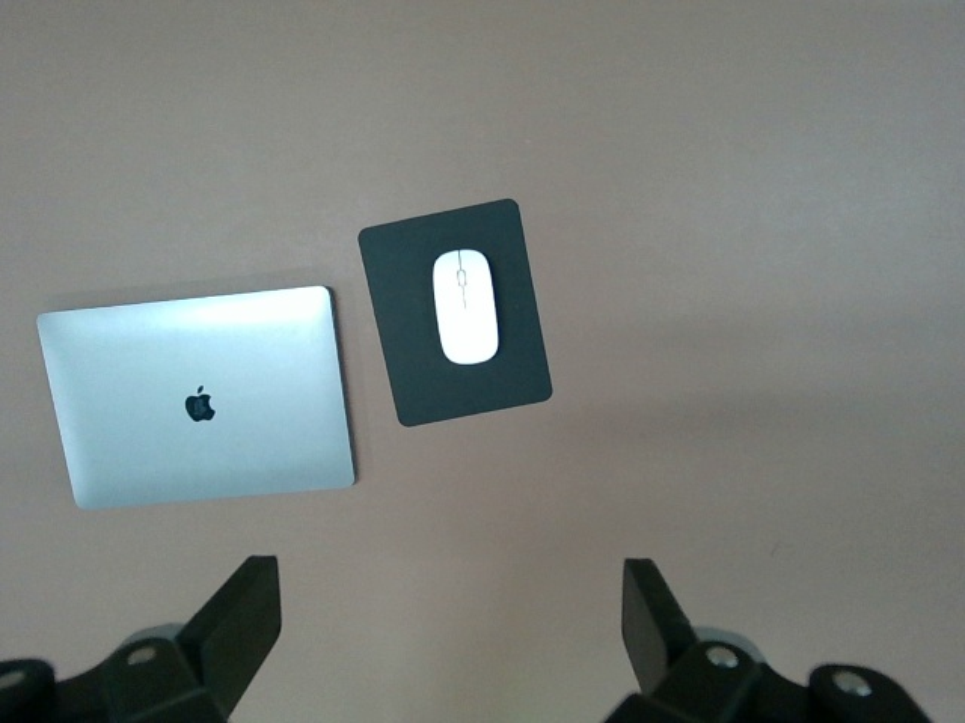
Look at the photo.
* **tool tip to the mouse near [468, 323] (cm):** 42.9
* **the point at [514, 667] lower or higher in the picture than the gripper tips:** lower
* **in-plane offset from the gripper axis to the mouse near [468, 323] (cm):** 0.9 to the left, then 7.0 up
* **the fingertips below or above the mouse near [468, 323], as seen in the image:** below
